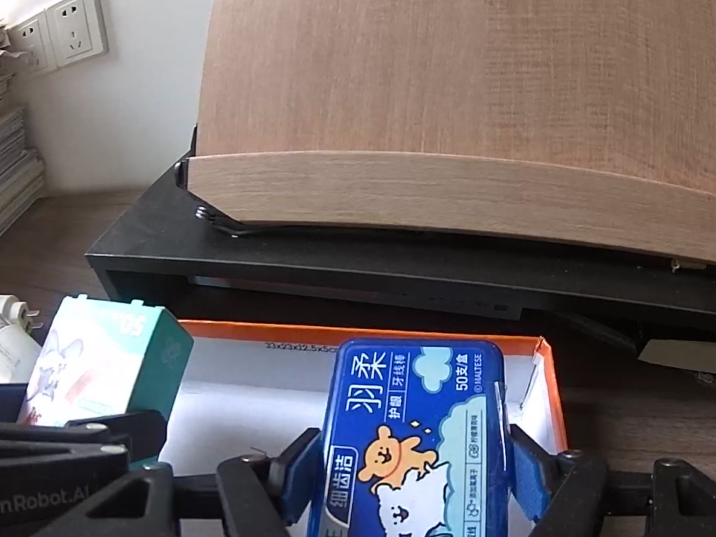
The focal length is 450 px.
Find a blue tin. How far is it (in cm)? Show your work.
Location: (414, 447)
Endpoints: (324, 452), (507, 450)
Size in the image = sqrt((507 - 324)^2 + (452 - 450)^2) = 183 px
Real size: about 5.1 cm
Distance from the camera = focal length * real size / size in the image = 450 * 5.1 / 183 = 12.5 cm
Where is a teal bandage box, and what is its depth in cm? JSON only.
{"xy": [109, 357], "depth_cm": 15.3}
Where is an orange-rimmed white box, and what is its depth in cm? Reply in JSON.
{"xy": [253, 388], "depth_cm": 23.6}
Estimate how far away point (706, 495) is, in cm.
7.0
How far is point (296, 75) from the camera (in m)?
0.200
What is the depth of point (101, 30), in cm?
29.8
